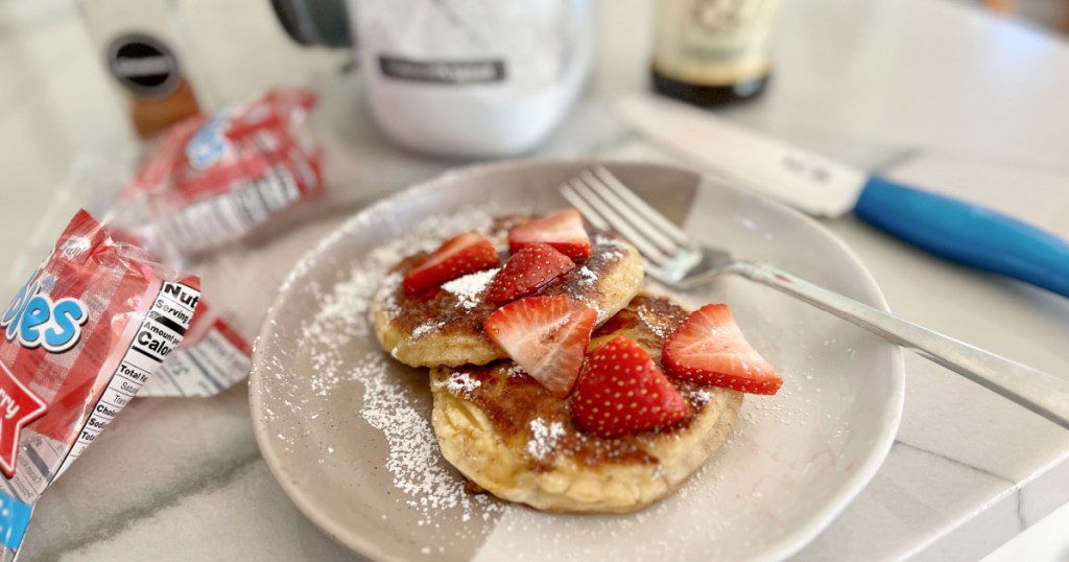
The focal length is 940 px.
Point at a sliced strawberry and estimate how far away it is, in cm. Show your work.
Location: (717, 353)
Edge pixels: (675, 332), (780, 385)
Size in the image = √((780 − 675)² + (385 − 332)²) = 118 px
Physical size ≈ 3.6 cm
Distance = focal length × physical size ÷ size in the image = 940 × 3.6 ÷ 118 = 28.7 cm
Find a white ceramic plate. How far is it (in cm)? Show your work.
Location: (427, 505)
Edge pixels: (251, 392), (902, 392)
Size in the image = 902 − 251 = 651 px
Physical size ≈ 20.7 cm
Distance = focal length × physical size ÷ size in the image = 940 × 20.7 ÷ 651 = 29.9 cm
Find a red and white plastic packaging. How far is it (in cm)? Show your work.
Location: (228, 172)
Edge pixels: (140, 230), (315, 101)
Size in the image = √((315 − 140)² + (230 − 101)²) = 217 px
Physical size ≈ 9.7 cm
Distance = focal length × physical size ÷ size in the image = 940 × 9.7 ÷ 217 = 42.0 cm
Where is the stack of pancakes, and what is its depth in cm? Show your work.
Location: (532, 417)
Edge pixels: (372, 310), (706, 459)
Size in the image = √((706 − 372)² + (459 − 310)²) = 366 px
Physical size ≈ 11.1 cm
Distance = focal length × physical size ÷ size in the image = 940 × 11.1 ÷ 366 = 28.5 cm
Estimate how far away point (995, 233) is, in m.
0.354
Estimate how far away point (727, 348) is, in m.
0.292
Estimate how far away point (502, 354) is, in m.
0.300
